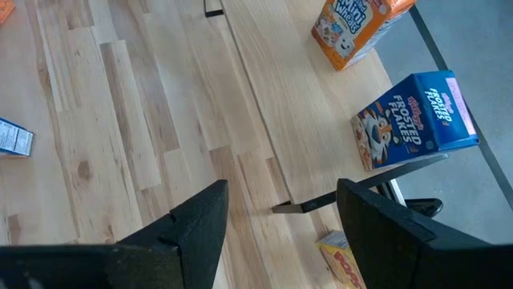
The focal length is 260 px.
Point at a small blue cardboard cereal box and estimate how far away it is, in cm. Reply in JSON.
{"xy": [414, 124], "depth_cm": 24.0}
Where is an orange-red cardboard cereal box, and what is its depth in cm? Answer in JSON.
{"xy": [355, 21], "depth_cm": 29.2}
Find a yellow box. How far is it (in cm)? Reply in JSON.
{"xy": [332, 245], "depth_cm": 38.4}
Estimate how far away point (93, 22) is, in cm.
48.0
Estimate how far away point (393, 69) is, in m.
1.622
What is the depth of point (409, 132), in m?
0.246
